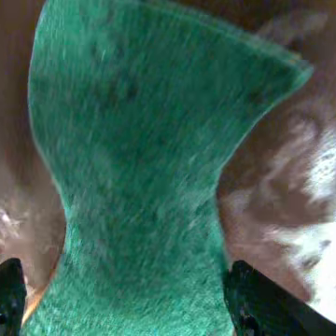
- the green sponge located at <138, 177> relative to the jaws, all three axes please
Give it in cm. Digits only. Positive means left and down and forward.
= [-0.5, -2.6, +1.7]
